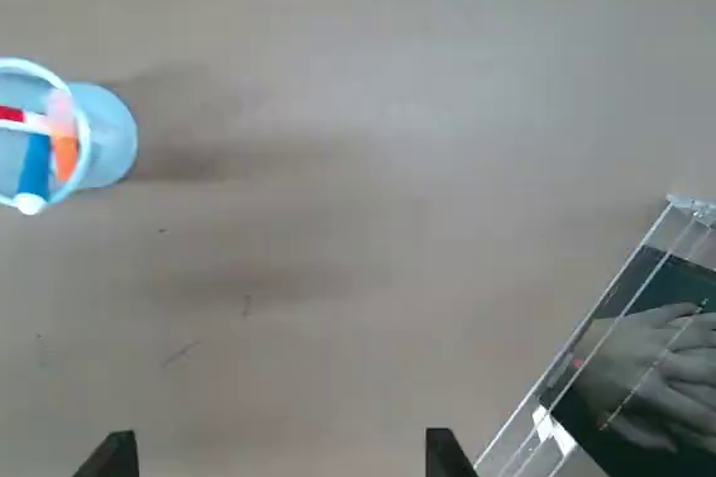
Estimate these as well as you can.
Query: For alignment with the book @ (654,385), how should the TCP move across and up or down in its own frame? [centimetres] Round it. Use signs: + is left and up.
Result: (-26, -6)
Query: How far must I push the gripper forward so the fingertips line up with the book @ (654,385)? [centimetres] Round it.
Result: 19
